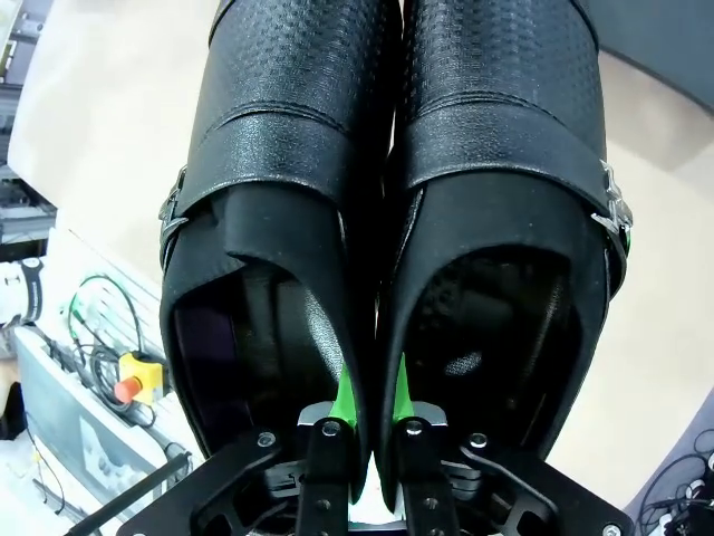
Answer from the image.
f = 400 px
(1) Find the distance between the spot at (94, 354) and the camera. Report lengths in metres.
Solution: 0.701 m
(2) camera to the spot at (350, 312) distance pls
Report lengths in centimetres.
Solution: 10.8 cm
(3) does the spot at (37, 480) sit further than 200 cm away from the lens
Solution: no
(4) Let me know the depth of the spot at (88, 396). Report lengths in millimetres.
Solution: 723 mm
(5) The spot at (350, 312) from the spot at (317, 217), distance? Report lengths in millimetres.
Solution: 27 mm
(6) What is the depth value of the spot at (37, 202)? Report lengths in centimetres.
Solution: 168.9 cm
